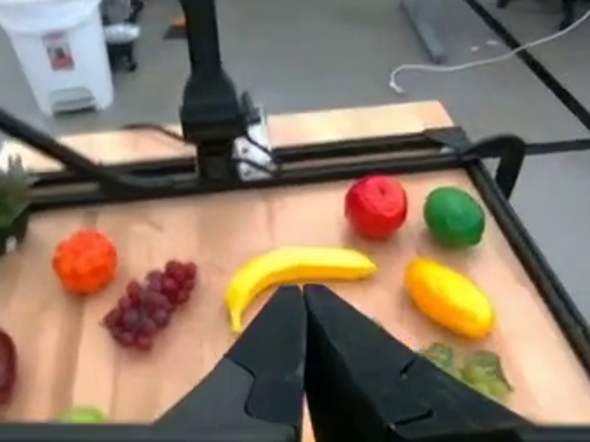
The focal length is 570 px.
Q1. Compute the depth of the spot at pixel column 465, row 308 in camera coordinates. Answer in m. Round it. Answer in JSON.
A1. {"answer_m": 0.61}

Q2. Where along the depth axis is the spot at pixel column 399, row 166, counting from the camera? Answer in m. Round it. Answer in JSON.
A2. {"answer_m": 0.84}

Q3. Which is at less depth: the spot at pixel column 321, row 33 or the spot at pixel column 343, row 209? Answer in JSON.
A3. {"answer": "spot at pixel column 343, row 209"}

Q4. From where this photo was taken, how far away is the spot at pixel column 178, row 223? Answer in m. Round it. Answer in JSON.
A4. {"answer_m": 0.77}

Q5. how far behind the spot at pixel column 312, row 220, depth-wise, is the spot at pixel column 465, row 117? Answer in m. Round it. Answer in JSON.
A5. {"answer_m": 1.66}

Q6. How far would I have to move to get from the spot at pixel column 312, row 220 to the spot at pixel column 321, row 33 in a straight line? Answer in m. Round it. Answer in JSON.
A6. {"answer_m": 2.46}

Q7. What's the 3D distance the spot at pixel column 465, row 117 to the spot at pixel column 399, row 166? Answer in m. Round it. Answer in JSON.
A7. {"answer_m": 1.73}

